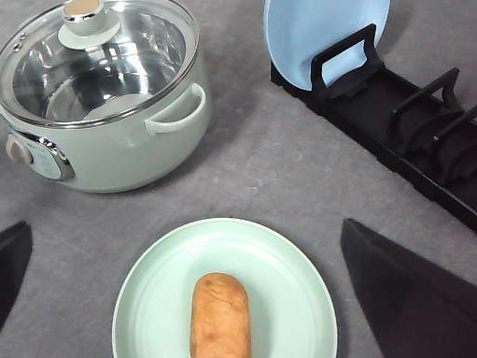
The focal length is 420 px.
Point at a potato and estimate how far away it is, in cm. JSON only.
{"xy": [220, 316], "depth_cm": 35.3}
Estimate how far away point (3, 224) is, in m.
0.508
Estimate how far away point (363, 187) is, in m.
0.474
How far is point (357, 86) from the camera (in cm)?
55.4
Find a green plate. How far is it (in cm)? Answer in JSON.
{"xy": [161, 303], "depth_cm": 41.2}
